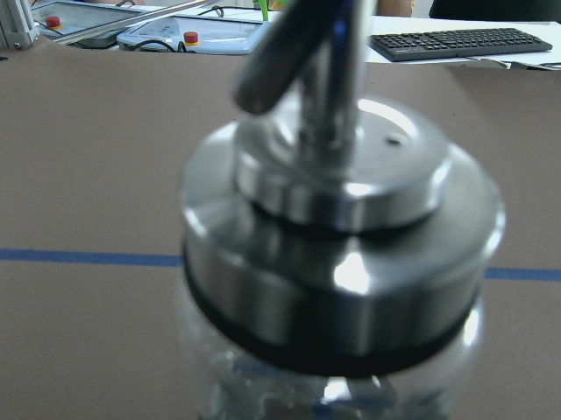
So how far away from us is the spot at column 133, row 169 in this picture in metres? A rough figure will do.
Looks like 0.36 metres.
depth from camera for the spot at column 486, row 279
[metres] A rough figure will do.
0.27 metres, roughly.
I want to know how far the spot at column 419, row 247 is from the camera. [metres] A rough figure will do.
It's about 0.14 metres away.
I'd like the distance from the camera to the spot at column 541, row 243. [metres] A rough figure will do.
The camera is 0.30 metres from the spot at column 541, row 243.
Answer this for the image: the spot at column 313, row 365 closer to the camera than the spot at column 136, row 127? Yes or no?
Yes
what depth is the spot at column 408, row 80 at
[metres] A rough figure will do.
About 0.54 metres.
